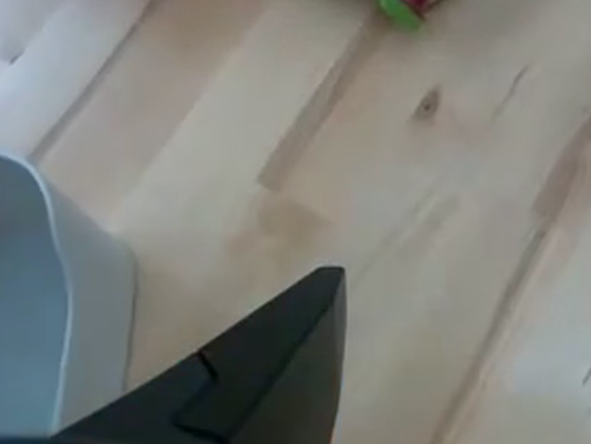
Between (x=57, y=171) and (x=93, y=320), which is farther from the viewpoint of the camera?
(x=57, y=171)

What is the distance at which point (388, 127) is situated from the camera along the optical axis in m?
0.298

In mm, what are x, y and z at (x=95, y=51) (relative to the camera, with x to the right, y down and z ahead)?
(-92, -81, 336)

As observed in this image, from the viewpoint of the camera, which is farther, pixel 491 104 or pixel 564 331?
pixel 491 104

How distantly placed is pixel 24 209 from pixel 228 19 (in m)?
0.123

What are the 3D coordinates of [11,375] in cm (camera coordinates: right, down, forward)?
(-11.1, 6.1, 30.0)

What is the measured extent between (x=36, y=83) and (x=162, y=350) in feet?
0.462

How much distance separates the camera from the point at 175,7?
334mm

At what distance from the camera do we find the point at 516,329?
26.6cm

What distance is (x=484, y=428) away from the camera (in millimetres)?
260

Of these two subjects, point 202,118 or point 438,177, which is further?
point 202,118

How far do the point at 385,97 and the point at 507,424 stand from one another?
146 mm

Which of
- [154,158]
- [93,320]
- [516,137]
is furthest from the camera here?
[154,158]

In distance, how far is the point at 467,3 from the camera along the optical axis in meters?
0.305

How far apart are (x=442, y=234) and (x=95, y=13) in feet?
0.649

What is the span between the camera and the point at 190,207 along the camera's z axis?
30.7 centimetres

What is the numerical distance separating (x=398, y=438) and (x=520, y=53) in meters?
0.174

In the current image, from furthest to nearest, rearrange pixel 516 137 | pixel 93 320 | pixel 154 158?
pixel 154 158 → pixel 516 137 → pixel 93 320

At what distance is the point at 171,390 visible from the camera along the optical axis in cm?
7.1

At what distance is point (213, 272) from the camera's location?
0.976 ft

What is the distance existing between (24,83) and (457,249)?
8.45 inches

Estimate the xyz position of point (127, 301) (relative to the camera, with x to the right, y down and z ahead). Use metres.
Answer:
(-0.065, 0.031, 0.292)

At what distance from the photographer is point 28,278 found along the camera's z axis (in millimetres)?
309
